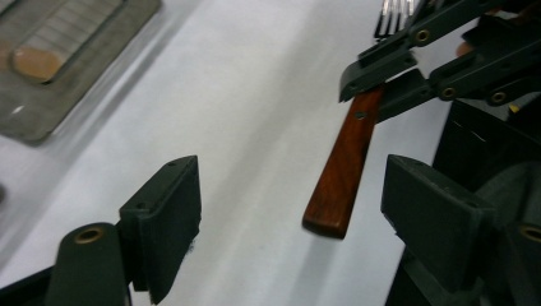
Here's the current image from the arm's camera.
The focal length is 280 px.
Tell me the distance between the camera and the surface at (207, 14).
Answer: Roughly 227 mm.
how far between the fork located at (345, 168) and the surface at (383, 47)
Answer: Roughly 64 mm.
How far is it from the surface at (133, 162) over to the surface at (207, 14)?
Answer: Roughly 134 mm.
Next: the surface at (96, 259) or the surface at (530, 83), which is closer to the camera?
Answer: The surface at (96, 259).
